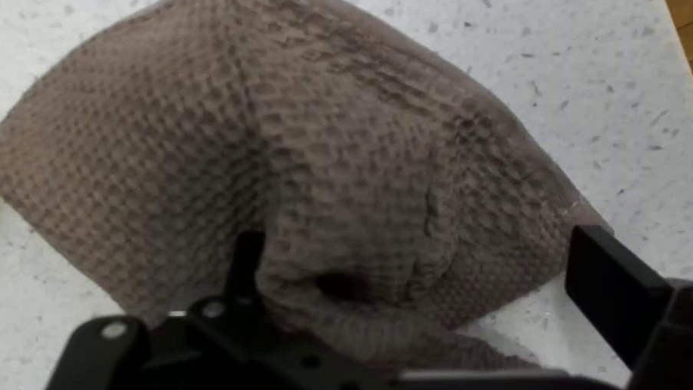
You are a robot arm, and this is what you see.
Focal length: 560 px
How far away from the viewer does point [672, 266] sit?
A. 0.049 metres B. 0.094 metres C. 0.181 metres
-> C
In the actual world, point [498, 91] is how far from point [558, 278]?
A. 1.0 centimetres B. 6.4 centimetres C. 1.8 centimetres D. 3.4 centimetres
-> B
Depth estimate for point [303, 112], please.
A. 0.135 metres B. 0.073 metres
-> A
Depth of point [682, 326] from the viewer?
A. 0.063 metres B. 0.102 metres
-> B
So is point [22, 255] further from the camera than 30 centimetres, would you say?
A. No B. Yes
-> A
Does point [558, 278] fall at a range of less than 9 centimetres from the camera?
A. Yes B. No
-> B
